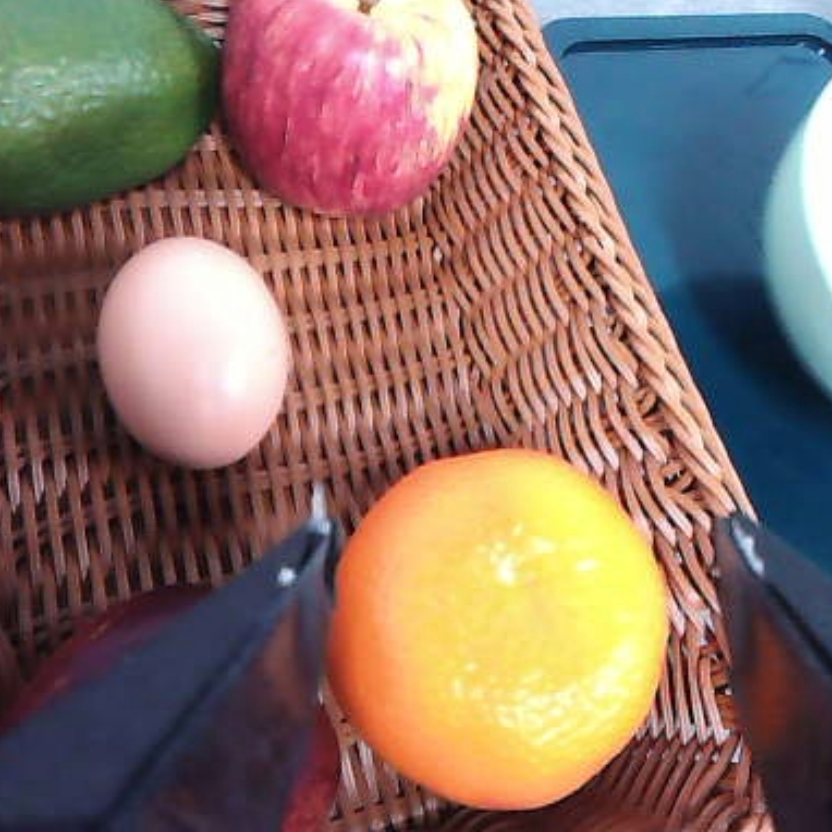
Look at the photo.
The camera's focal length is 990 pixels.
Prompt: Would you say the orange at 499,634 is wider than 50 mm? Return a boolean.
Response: True

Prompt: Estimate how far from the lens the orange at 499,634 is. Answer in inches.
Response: Around 8.1 in.

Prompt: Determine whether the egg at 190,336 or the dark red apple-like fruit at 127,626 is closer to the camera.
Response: The dark red apple-like fruit.

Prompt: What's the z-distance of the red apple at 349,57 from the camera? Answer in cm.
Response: Around 25.4 cm.

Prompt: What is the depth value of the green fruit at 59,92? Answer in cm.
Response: Around 24.3 cm.

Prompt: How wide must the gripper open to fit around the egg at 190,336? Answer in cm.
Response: Around 4.4 cm.

